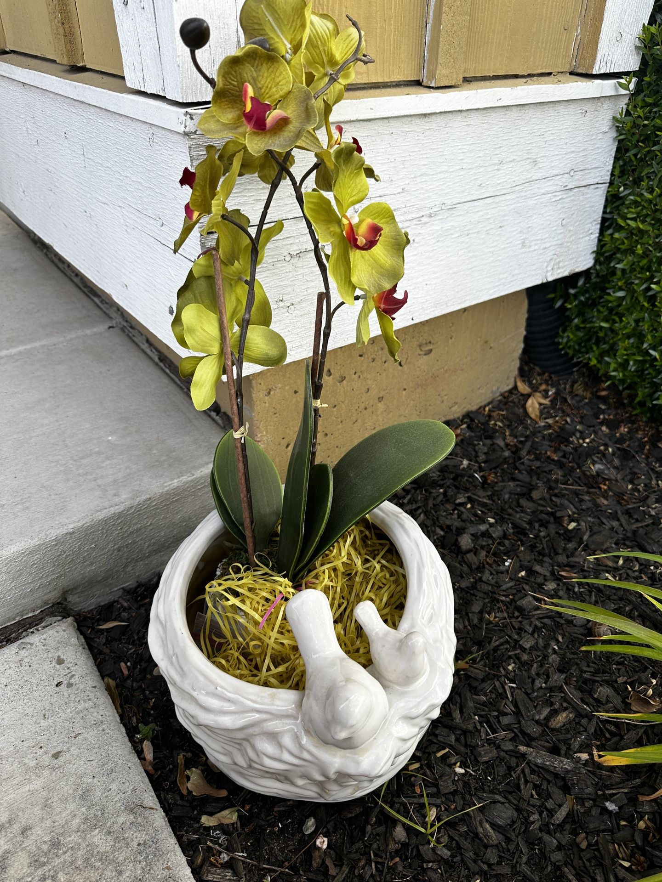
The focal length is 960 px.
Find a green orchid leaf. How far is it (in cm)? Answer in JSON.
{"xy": [298, 487], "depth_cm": 92.0}
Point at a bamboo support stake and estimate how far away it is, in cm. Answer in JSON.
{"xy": [236, 415], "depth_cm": 87.9}
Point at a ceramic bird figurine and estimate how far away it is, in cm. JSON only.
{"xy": [333, 678], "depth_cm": 80.3}
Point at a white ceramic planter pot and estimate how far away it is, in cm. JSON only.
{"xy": [337, 688], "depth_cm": 78.6}
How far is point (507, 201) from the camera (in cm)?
133.9
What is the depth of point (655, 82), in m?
1.36
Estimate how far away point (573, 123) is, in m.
1.36
